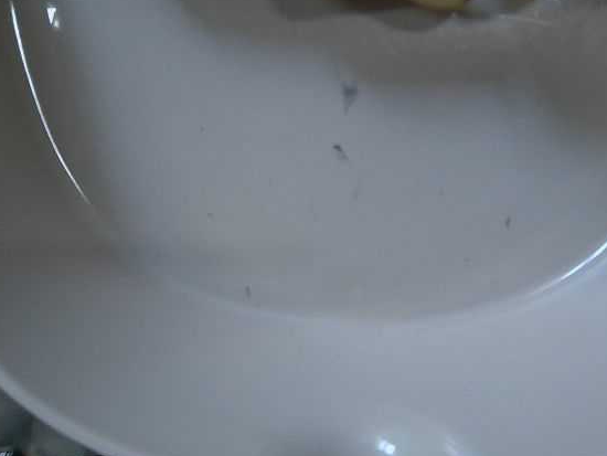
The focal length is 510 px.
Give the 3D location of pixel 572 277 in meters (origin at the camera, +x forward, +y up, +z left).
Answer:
(0.134, -0.013, -0.071)

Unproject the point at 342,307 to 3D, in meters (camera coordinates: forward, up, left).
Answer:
(0.134, -0.021, -0.010)

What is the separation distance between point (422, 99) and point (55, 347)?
4.21 inches

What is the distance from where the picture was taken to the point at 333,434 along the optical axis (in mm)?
115

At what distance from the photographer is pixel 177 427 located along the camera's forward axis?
0.370 feet

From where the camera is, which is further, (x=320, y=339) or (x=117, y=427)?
(x=320, y=339)

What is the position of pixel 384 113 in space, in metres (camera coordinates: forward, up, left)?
(0.129, 0.029, -0.020)

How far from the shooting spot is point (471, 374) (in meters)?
0.127

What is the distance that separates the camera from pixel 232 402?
0.395 feet

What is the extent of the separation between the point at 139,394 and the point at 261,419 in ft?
0.092

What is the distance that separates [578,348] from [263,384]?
80 millimetres

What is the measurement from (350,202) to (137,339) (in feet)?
0.207

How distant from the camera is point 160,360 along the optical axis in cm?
12.6

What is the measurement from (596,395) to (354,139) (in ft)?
0.275

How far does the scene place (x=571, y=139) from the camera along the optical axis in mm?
127

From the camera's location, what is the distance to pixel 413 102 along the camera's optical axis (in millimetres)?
129

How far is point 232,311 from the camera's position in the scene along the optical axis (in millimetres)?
132

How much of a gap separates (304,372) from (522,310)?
0.194ft

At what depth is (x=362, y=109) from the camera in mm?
128

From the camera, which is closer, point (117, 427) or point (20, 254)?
point (117, 427)
